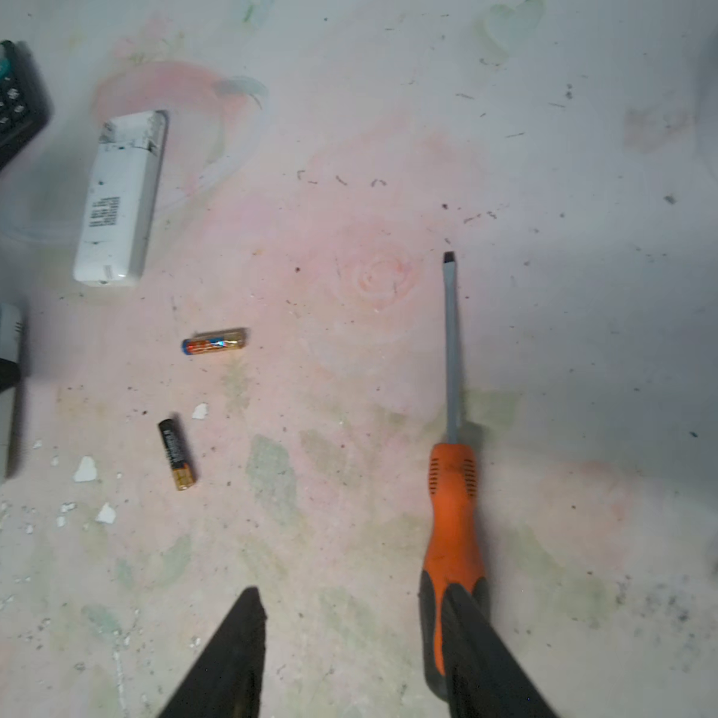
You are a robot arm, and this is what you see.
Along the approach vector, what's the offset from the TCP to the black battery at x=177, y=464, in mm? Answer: Estimated 142 mm.
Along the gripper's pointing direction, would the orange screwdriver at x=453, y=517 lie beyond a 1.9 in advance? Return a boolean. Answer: true
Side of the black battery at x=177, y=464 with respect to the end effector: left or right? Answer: Left, as far as I can tell.
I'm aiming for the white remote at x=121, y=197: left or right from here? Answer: Left.
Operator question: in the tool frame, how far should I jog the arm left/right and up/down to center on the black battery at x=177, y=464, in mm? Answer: The in-plane displacement from the gripper axis to the black battery at x=177, y=464 amounts to 103 mm to the left and 72 mm down.
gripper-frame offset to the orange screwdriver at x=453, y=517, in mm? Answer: Shift 50 mm to the right, 49 mm down and 76 mm forward.
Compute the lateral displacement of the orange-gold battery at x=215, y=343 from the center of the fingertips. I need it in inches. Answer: Looks like 3.2 in to the left.
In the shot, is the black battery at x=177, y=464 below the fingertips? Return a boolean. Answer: False.
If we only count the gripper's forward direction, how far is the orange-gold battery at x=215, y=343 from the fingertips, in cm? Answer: Roughly 17.8 cm ahead of the tips.
